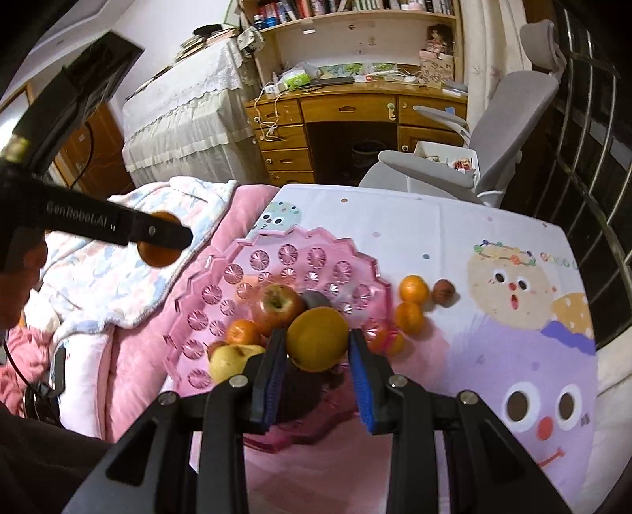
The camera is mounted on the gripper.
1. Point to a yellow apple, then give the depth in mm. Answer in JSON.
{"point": [233, 360], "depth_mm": 224}
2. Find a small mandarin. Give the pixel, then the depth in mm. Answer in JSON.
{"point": [243, 331], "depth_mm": 282}
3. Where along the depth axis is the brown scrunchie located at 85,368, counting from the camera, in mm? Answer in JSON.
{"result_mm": null}
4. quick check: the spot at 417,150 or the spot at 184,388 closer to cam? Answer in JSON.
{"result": "spot at 184,388"}
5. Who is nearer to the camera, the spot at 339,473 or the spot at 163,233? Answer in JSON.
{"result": "spot at 163,233"}
